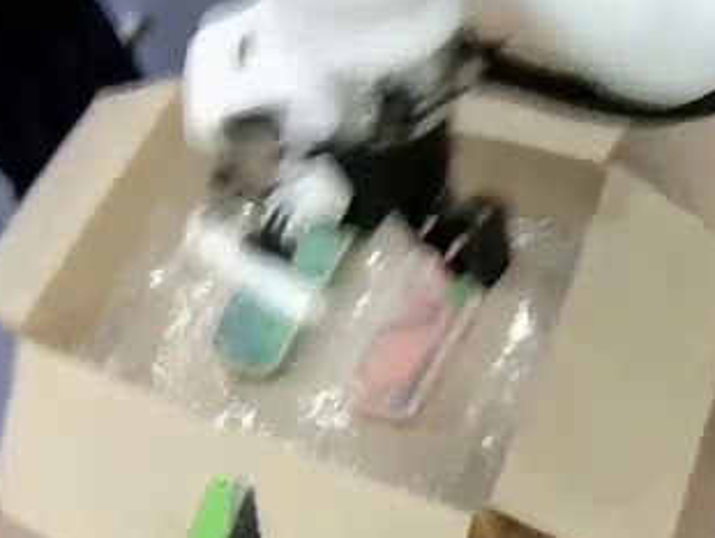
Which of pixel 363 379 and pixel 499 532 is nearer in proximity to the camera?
pixel 499 532

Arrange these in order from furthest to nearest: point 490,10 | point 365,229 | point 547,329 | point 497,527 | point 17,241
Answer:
1. point 490,10
2. point 17,241
3. point 547,329
4. point 497,527
5. point 365,229

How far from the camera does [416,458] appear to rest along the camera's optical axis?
0.553 m

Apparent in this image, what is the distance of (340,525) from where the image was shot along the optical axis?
46.4 cm

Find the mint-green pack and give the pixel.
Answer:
[271,303]

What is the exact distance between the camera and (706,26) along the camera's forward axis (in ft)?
0.865

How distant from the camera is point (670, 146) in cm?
65.2

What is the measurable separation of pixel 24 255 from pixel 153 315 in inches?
4.64

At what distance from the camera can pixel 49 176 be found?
699mm

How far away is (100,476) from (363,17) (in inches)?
14.05

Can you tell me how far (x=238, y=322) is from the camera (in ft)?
2.025

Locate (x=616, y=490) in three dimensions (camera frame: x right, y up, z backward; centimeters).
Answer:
(14.4, -12.6, -44.6)

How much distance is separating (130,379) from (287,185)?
0.308 m

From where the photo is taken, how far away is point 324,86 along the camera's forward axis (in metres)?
0.358

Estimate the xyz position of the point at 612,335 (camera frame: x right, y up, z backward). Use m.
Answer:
(0.151, -0.040, -0.480)

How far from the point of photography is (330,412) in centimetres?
58.6

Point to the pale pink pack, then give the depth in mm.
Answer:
[416,347], 599 mm

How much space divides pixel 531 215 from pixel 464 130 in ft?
0.300

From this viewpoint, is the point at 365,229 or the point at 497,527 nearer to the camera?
the point at 365,229
